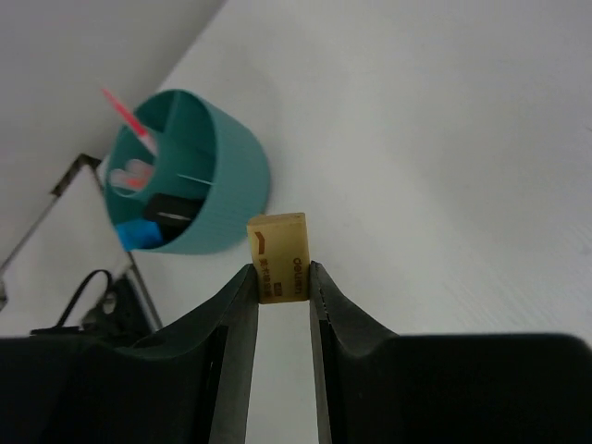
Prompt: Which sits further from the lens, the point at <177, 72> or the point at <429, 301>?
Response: point at <177, 72>

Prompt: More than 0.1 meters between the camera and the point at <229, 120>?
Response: yes

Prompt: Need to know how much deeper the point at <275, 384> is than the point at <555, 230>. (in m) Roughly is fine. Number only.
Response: 0.09

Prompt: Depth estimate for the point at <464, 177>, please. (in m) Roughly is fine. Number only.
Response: 0.29

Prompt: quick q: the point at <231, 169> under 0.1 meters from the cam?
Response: no

